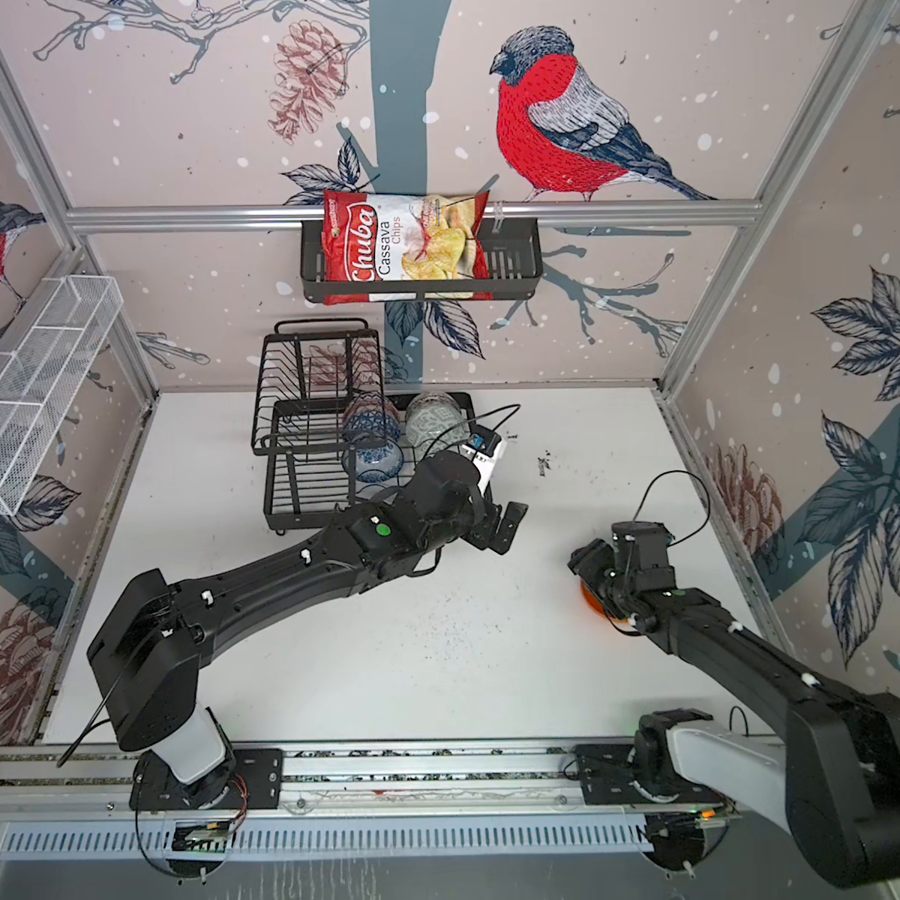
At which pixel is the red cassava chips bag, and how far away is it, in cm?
(368, 236), 90.8 cm
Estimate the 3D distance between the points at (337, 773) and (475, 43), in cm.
107.0
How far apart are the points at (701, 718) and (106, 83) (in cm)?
120.5
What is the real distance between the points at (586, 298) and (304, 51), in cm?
69.7
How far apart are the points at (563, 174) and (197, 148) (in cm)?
62.9
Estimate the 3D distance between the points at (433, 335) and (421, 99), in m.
0.472
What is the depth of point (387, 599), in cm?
91.3
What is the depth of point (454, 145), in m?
0.918
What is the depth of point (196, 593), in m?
0.462
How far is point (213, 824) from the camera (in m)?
0.717
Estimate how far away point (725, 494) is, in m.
1.094
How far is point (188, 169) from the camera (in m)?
0.932
